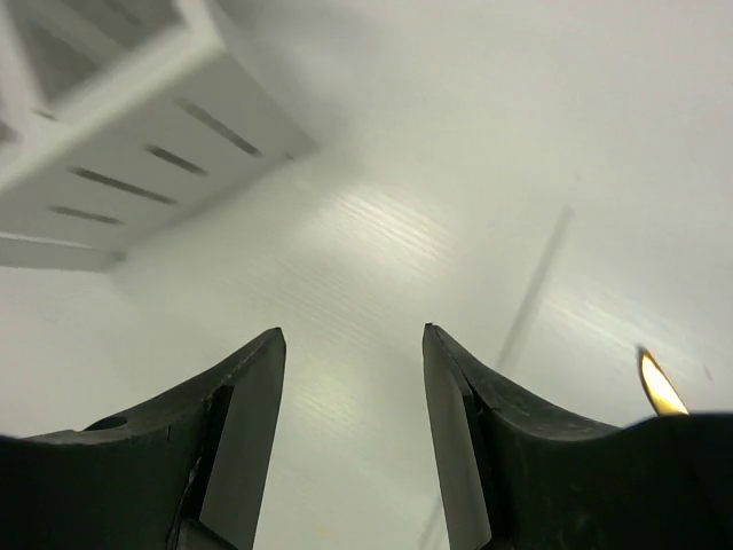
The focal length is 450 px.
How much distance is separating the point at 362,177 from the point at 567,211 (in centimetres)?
12.9

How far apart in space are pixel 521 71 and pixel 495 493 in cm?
27.7

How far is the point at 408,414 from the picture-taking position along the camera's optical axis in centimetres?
28.9

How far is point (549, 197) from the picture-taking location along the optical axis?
27.3 centimetres

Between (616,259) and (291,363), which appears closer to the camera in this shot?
(616,259)

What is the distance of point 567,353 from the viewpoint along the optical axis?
27.0cm

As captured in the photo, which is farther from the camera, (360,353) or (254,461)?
(360,353)

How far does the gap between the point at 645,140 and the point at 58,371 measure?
1.431 feet

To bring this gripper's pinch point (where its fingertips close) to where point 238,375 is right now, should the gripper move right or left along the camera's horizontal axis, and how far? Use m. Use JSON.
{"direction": "left", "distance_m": 0.024}

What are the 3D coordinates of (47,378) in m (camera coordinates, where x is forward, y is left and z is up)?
(0.346, 0.248, -0.077)

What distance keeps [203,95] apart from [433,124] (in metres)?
0.14

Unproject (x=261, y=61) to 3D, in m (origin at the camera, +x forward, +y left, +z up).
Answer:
(0.313, 0.075, 0.151)

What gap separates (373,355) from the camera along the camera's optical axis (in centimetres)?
29.4

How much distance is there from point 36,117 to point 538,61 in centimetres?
27.0

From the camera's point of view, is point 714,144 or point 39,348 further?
point 39,348

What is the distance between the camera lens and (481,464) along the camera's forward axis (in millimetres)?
70

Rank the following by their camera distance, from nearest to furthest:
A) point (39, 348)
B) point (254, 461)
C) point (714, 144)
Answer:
point (254, 461)
point (714, 144)
point (39, 348)

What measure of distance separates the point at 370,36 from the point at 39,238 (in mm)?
235

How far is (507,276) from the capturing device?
278 millimetres

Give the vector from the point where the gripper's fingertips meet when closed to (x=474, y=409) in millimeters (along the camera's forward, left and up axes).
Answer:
(-69, -24, -4)

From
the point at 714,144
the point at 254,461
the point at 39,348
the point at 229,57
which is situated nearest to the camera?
the point at 254,461

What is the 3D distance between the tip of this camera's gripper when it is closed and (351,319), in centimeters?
14.9

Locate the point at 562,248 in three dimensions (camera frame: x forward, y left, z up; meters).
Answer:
(0.271, -0.117, 0.018)

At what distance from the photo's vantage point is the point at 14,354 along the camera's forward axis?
352 mm

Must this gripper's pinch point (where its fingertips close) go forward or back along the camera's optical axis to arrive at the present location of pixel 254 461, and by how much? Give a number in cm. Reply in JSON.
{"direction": "back", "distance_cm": 4.2}

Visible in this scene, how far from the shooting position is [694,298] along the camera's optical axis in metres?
0.26

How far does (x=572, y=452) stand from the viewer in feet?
0.14
